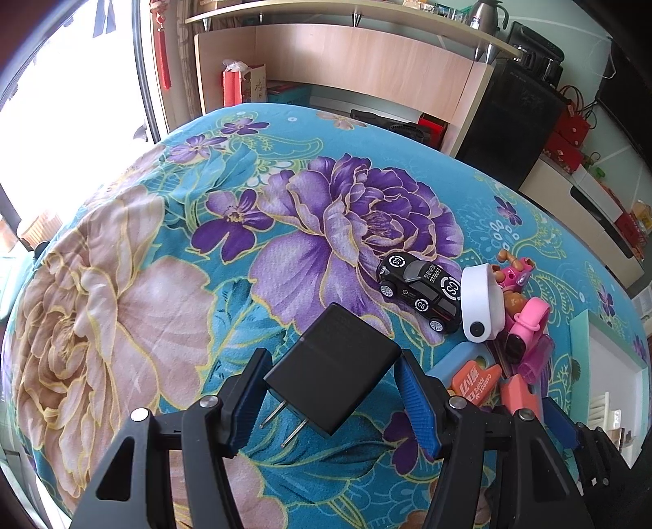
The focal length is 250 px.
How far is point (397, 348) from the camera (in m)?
0.11
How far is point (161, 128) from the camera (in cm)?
93.4
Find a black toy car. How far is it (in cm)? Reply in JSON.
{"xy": [415, 291], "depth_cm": 15.8}
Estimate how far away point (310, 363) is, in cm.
10.1
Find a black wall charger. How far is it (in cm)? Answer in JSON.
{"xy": [334, 366], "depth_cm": 10.1}
